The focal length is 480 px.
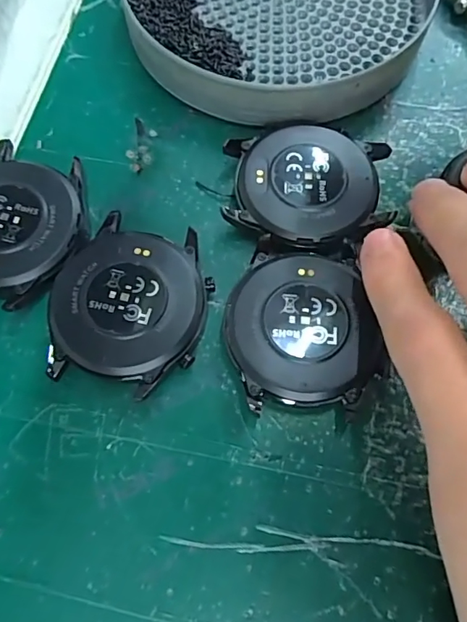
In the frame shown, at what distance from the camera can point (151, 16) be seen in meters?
0.169

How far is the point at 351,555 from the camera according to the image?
0.401 feet

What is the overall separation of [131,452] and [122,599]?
0.035 meters

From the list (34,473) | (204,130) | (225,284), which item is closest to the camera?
(34,473)

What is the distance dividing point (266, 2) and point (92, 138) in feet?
0.278

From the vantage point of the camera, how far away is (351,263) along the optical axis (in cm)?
14.2

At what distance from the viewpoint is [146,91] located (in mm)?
177

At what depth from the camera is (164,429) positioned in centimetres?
13.4

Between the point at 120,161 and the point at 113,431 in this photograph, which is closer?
the point at 113,431

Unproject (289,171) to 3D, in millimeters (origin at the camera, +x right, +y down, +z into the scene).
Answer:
(18, -44, 151)

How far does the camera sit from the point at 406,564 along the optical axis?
0.122 metres

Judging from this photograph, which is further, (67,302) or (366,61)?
(366,61)

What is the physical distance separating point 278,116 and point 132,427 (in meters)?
0.112

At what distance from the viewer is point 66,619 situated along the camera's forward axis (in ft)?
0.385

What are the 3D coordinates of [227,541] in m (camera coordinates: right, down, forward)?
(-0.002, 0.060, 0.123)

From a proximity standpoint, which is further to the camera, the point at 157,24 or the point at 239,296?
the point at 157,24

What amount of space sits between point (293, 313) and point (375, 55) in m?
0.105

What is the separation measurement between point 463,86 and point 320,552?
168 mm

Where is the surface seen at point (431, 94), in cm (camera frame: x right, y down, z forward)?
(7.3, -8.0, 17.6)

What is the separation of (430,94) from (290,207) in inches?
3.09

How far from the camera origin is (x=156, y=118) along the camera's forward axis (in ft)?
0.567

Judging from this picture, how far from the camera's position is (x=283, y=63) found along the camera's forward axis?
171mm

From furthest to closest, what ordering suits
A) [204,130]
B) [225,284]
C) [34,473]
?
[204,130] → [225,284] → [34,473]
